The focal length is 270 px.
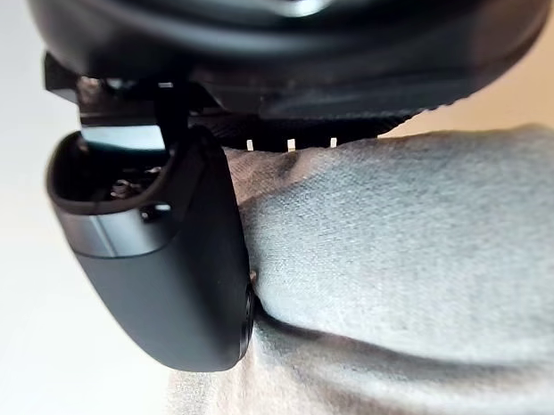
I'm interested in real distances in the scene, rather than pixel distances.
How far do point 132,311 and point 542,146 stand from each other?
0.374 ft

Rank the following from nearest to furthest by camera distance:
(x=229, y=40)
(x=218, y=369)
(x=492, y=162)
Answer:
(x=229, y=40) → (x=492, y=162) → (x=218, y=369)

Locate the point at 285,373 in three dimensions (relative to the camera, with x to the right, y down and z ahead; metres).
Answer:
(0.003, 0.060, 0.096)

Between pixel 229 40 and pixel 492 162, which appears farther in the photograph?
pixel 492 162

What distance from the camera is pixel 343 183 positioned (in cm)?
8.0

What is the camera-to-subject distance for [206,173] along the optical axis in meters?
0.064

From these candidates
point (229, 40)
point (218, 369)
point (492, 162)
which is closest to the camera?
point (229, 40)

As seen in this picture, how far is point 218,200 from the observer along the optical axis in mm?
69

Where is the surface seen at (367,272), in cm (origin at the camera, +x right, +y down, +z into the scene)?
(2.7, 2.0, 8.0)

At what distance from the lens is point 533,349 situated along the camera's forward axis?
0.231 ft

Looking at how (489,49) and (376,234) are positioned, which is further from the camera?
(376,234)

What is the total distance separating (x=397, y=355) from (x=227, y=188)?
0.074 metres

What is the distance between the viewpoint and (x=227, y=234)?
2.96 inches

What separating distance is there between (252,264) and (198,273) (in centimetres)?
2.7

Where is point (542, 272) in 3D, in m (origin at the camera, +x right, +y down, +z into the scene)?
(0.068, 0.016, 0.067)

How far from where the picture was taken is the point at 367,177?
0.078 metres

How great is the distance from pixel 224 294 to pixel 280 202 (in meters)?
0.032

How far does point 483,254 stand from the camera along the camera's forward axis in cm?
7.1

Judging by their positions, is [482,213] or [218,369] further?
[218,369]

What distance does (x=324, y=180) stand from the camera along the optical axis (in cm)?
8.1

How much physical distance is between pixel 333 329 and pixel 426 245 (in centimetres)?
3.9

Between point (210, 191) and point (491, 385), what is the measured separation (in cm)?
9.6

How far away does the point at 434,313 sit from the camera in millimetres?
74
